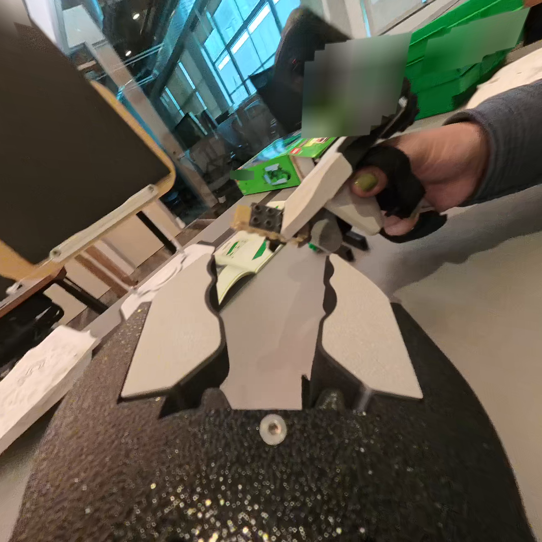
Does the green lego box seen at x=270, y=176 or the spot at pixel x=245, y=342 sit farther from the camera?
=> The green lego box seen at x=270, y=176.
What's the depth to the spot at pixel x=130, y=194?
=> 0.431 meters.
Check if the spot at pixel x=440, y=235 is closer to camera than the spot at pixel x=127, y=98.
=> Yep.
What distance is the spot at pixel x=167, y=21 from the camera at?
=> 3.940 meters.
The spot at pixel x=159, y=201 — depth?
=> 3.548 meters.
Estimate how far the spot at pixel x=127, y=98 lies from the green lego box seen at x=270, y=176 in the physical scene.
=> 3.878 meters.
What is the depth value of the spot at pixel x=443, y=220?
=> 0.185 meters.
